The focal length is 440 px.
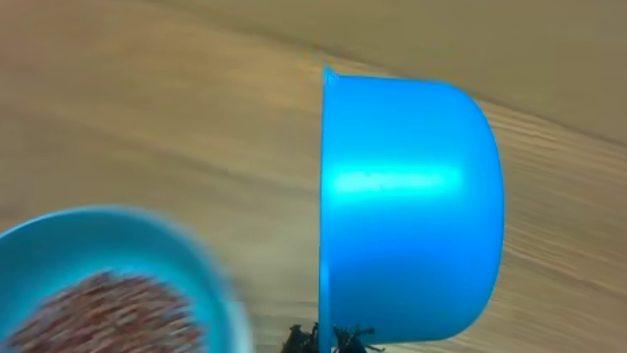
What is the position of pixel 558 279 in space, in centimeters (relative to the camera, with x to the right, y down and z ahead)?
(22.2, 9.3, 38.0)

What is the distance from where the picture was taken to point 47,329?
28.3 centimetres

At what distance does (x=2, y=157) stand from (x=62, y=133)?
50 mm

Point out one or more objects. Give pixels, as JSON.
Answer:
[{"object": "small blue scoop", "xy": [414, 213]}]

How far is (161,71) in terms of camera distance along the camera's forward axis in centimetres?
43.7

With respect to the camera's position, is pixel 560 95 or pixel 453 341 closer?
pixel 453 341

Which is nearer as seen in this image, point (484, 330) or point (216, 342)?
point (216, 342)

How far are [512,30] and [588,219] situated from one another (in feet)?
0.64

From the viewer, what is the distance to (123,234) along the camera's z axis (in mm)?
285

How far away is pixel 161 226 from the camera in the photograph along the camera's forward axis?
0.27 metres

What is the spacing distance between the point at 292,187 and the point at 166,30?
21.4 centimetres

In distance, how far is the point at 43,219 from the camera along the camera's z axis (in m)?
0.26

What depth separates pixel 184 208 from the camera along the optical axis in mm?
377

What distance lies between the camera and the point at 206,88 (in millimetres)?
432

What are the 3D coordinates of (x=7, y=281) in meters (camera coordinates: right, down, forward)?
(-0.185, 0.064, 0.269)

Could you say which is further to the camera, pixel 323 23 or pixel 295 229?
pixel 323 23

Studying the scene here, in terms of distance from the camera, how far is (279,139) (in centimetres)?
41.6

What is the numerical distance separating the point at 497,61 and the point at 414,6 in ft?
0.33
